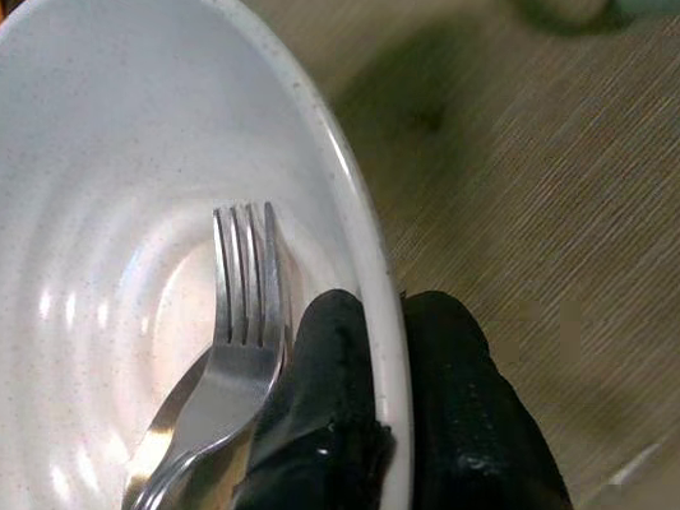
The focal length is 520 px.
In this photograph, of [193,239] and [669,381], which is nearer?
[669,381]

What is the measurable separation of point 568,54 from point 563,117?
0.064 feet

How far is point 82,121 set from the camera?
139mm

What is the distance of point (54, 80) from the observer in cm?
13.0

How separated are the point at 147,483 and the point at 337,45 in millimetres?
157

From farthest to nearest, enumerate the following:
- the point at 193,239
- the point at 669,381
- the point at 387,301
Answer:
the point at 193,239 > the point at 669,381 > the point at 387,301

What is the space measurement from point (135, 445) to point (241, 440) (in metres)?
0.054

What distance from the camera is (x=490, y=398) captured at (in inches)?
2.53

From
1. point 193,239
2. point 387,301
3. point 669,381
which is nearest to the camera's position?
point 387,301

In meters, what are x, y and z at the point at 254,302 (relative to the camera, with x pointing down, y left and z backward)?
(0.012, 0.021, -0.129)

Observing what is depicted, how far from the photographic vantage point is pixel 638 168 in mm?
132

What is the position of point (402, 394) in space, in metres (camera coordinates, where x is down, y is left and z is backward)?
(0.017, -0.008, -0.063)

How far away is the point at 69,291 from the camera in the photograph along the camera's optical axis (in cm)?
16.0

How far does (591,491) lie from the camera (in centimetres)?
12.1

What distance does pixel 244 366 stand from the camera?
4.96 inches

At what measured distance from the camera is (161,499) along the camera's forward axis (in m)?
0.123

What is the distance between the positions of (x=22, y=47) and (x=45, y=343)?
0.088 metres

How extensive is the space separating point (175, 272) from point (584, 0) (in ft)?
0.468

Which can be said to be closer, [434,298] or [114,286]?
[434,298]

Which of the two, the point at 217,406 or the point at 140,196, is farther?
the point at 140,196

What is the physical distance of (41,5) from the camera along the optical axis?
0.114 metres

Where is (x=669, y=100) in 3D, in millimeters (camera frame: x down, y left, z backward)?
(-39, -84, -131)

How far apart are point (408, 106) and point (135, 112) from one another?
0.276ft
